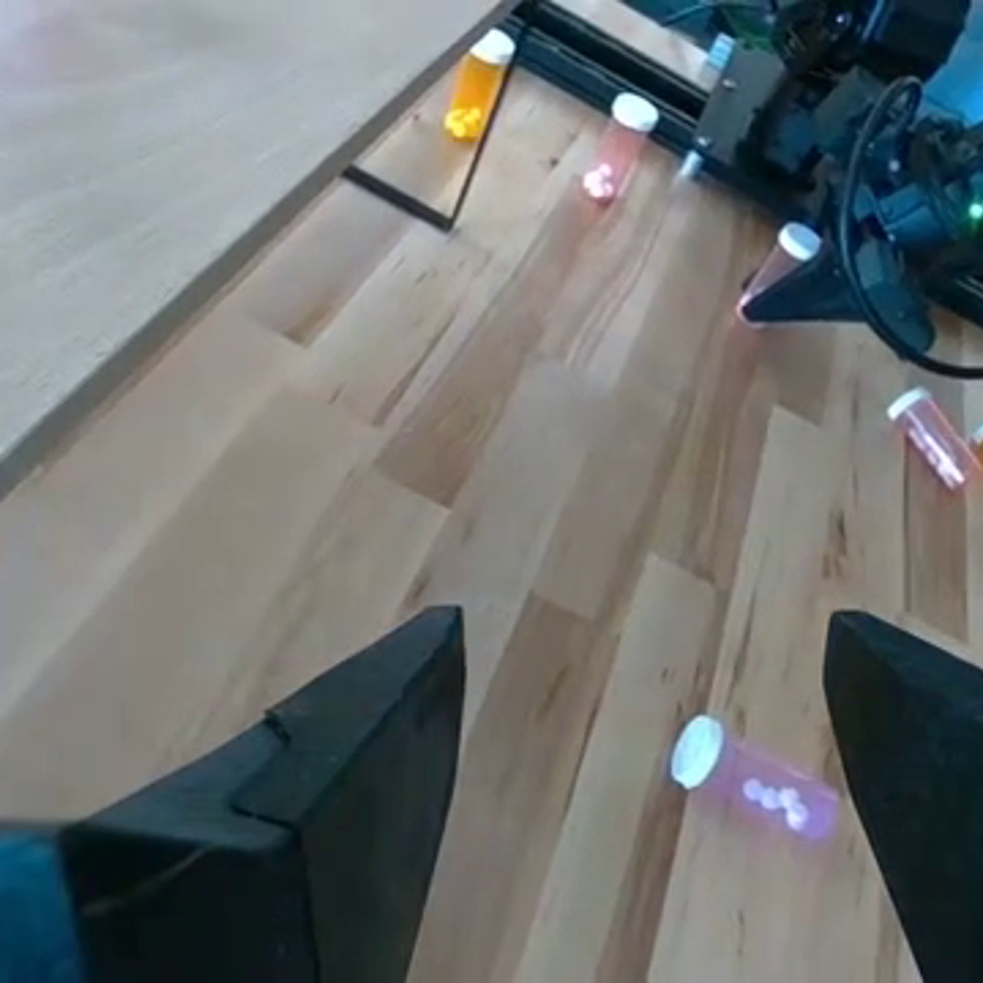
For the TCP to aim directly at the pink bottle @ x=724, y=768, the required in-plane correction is 0.046 m right and 0.164 m down.
